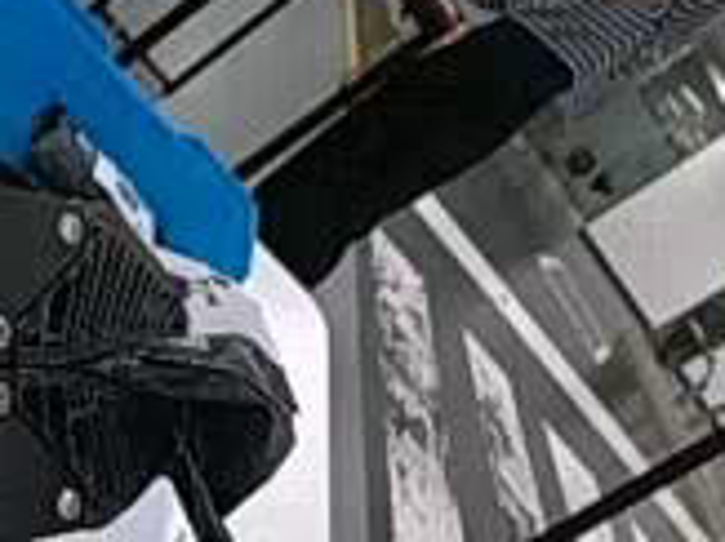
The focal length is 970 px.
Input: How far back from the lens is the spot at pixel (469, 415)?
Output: Close to 388.0 cm.
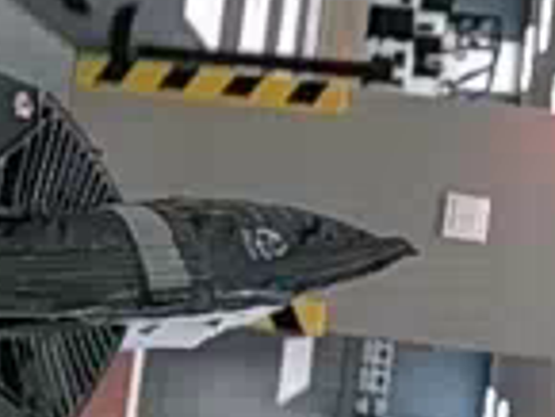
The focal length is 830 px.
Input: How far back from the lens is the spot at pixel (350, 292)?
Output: Close to 229.2 cm.
